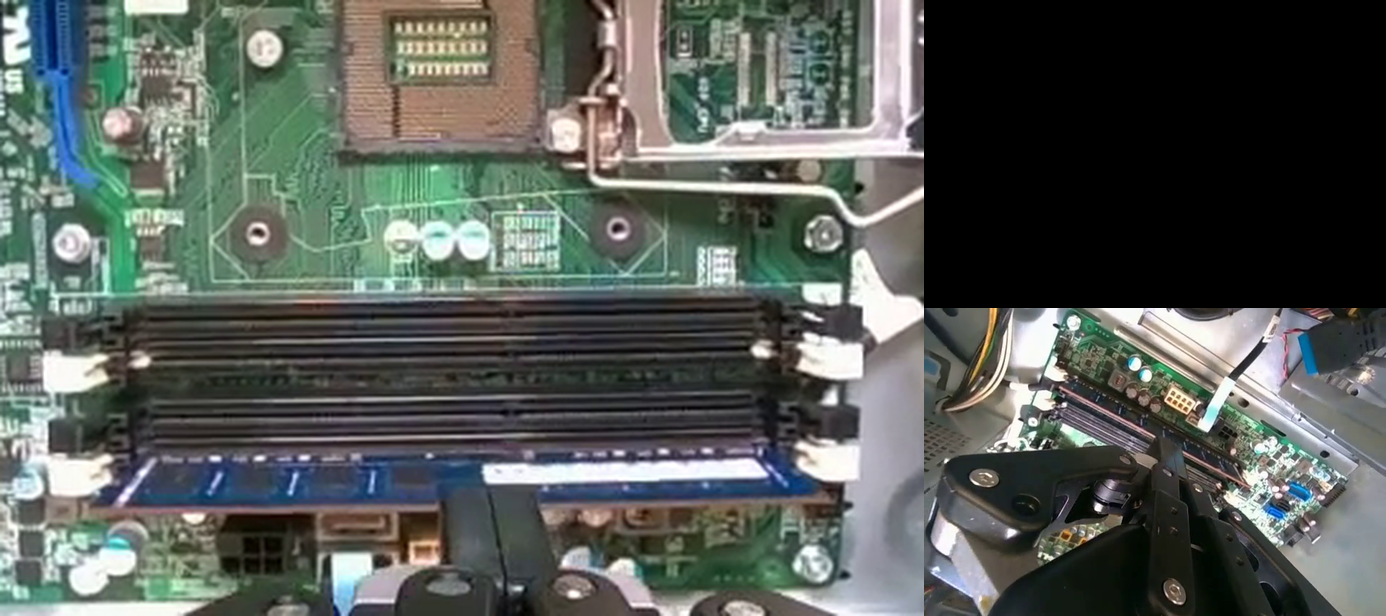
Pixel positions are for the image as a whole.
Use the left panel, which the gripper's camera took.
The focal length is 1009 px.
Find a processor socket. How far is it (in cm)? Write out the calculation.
Position in the image: (439, 44)
Endpoints: (342, 49), (538, 49)
Span in pixels = 538 - 342 = 196 px
Actual span ~ 4.0 cm
Distance from the camera = focal length * actual span / span in pixels = 1009 * 4.0 / 196 = 20.6 cm
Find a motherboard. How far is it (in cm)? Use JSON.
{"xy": [238, 128], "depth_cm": 20.6}
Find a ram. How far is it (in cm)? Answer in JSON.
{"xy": [668, 480], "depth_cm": 18.8}
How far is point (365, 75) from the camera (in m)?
0.204
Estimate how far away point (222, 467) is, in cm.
20.0
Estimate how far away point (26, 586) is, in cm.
21.7
